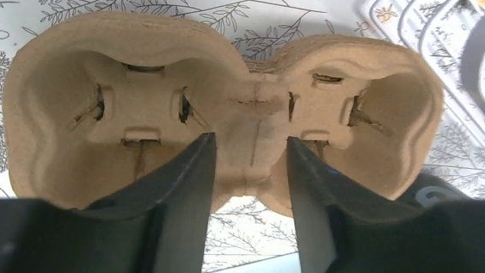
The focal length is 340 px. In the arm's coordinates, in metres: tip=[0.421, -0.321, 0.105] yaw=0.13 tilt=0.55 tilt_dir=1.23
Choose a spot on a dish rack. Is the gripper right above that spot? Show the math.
Dish rack: pixel (478, 50)
Going straight down, the gripper lands at: (243, 132)
Error right in the picture ≈ 0.071 m
Error up in the picture ≈ 0.046 m
Picture right, in the arm's axes = (cos(yaw), sin(yaw)) = (cos(0.13), sin(0.13)) = (0.992, 0.130)
Picture up, in the arm's axes = (-sin(yaw), cos(yaw)) = (-0.130, 0.992)
Move = error right × picture right + error up × picture up = 0.071 × (0.992, 0.130) + 0.046 × (-0.130, 0.992) = (0.064, 0.055) m
Goal = tip + move = (0.421, -0.321) + (0.064, 0.055) = (0.485, -0.266) m
Length of the move = √(0.064² + 0.055²) = 0.084 m
Lined up (within 0.02 m)? 0.084 ≥ 0.02, so no
